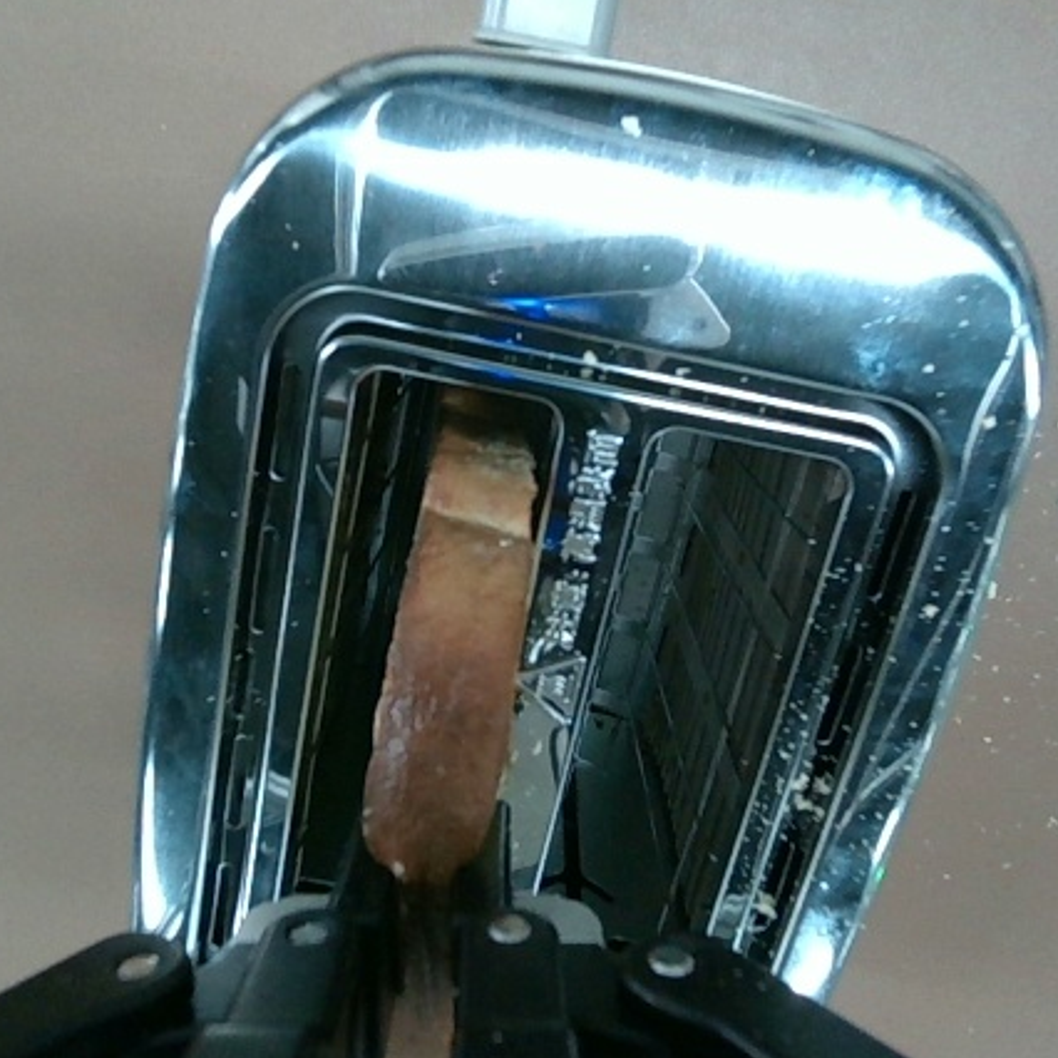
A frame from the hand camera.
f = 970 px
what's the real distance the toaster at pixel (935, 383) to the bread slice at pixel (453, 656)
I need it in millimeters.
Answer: approx 93 millimeters
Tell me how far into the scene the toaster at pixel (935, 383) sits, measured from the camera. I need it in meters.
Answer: Maybe 0.160 meters.
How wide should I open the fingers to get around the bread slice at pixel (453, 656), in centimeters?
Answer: That'd be about 1.9 centimeters.
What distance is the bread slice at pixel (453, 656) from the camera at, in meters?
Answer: Roughly 0.139 meters.
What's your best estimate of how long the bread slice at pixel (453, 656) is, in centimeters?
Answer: Somewhere around 7.4 centimeters.
